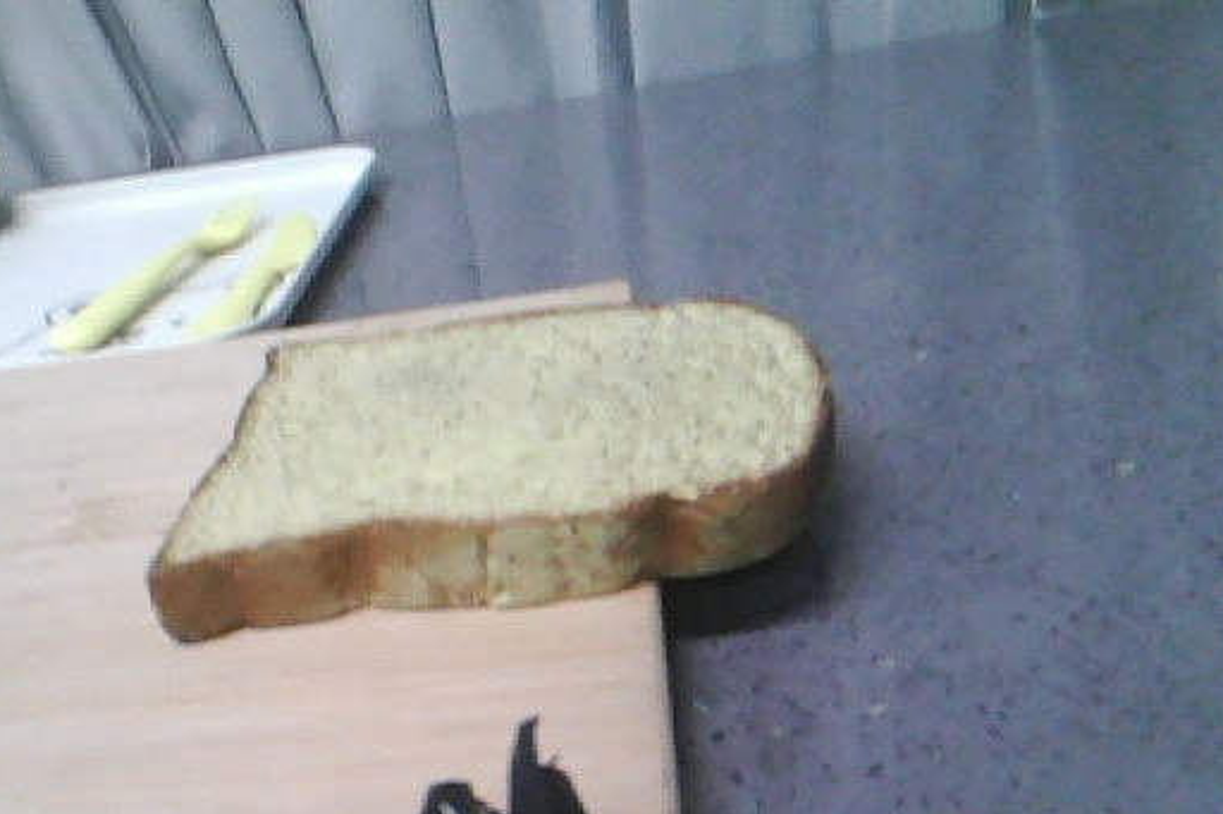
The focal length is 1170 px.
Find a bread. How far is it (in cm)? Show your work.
Location: (526, 459)
Opposite edges: (189, 499), (830, 424)
Size in pixels = √((830 − 189)² + (499 − 424)²) = 645 px
Physical size ≈ 14.1 cm
Distance = focal length × physical size ÷ size in pixels = 1170 × 14.1 ÷ 645 = 25.6 cm
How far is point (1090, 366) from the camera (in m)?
0.318
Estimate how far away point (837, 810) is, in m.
0.199
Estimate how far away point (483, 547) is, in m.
0.236
